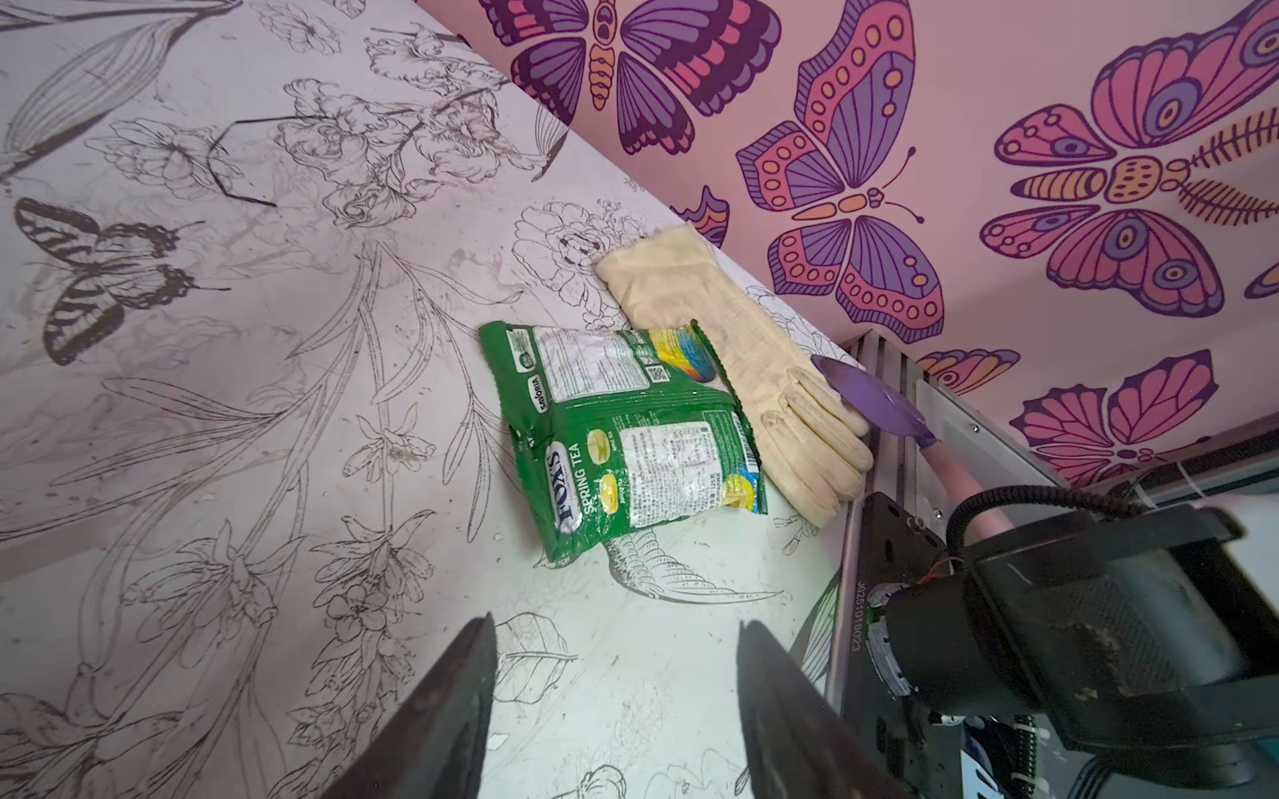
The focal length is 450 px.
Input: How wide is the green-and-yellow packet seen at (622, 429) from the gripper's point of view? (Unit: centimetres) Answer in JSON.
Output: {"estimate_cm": 13.0}
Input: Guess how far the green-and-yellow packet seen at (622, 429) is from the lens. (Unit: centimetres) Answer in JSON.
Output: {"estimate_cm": 23.6}
